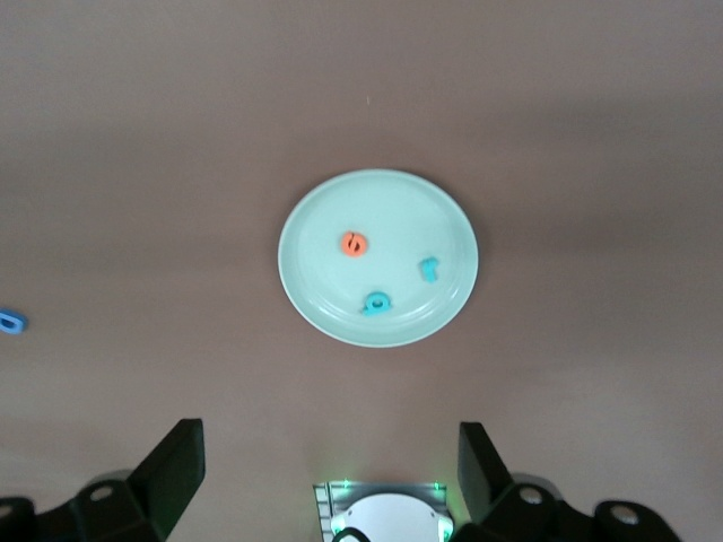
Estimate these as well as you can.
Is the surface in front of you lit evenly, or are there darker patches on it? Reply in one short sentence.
The lighting is soft but uneven, with some darker patches on the surface.

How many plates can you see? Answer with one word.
One

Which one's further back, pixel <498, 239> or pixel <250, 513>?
Pixel <250, 513>.

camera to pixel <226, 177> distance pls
0.424 metres.

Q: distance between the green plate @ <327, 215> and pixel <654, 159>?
0.306 metres.

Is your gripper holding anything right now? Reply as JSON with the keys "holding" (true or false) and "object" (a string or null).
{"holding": false, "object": null}

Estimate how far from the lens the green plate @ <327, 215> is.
0.435 metres.

